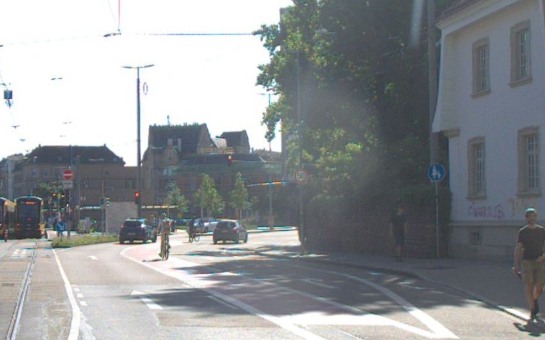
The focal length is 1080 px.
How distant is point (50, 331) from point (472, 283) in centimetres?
1332

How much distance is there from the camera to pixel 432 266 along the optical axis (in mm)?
31887

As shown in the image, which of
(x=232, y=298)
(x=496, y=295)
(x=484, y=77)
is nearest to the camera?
(x=232, y=298)

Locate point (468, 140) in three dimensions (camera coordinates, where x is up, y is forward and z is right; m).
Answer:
(0.92, 37.74, 6.63)

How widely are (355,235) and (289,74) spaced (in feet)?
30.3

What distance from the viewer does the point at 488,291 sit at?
76.6 ft

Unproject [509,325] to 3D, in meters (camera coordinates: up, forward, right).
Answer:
(-2.30, 17.06, 3.63)

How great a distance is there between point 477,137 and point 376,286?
13.4 m

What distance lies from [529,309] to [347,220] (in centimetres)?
2951

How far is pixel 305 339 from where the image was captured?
46.8ft

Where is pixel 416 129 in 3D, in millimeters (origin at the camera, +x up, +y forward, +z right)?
(1652, 47489, 6137)

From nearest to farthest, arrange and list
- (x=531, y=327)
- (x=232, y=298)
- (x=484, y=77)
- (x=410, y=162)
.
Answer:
(x=531, y=327)
(x=232, y=298)
(x=484, y=77)
(x=410, y=162)

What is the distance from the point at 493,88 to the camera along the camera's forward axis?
35797mm

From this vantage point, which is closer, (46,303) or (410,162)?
(46,303)

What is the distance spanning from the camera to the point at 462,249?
38.0 m

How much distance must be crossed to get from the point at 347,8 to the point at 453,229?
47.2 feet

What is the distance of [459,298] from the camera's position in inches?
866

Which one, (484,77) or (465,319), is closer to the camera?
(465,319)

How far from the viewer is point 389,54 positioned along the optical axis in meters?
51.8

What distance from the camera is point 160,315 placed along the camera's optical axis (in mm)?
17212

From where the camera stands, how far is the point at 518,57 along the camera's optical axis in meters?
33.8

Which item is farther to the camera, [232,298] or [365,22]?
[365,22]

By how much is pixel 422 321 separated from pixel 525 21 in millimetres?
18452
